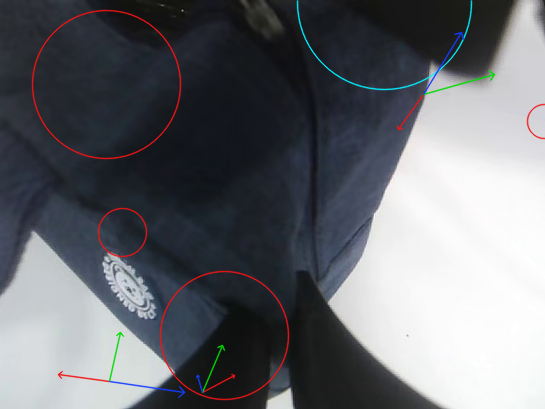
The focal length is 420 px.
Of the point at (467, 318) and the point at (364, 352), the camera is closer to the point at (364, 352).
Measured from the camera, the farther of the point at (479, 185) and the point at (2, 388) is the point at (479, 185).
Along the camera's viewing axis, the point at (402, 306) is 29.8cm out.
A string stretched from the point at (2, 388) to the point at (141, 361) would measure 8.7cm.
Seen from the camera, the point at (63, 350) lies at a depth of 27.4cm.
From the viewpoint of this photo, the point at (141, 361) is 27.5cm away.
